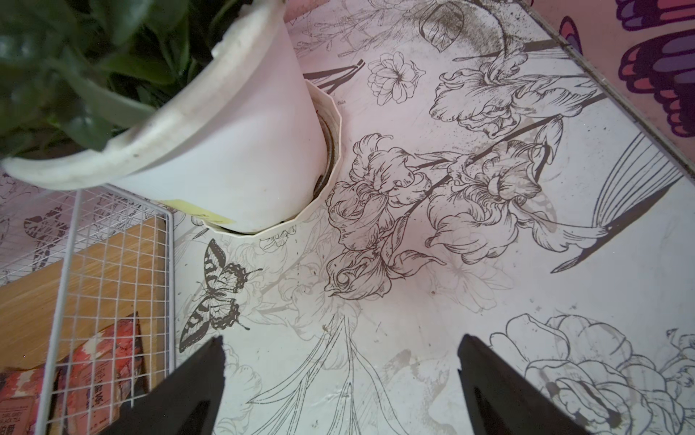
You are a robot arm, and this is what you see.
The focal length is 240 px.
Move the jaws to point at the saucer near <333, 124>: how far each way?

1.0 centimetres left and 5.4 centimetres up

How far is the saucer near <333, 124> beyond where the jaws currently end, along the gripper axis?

18.7 centimetres

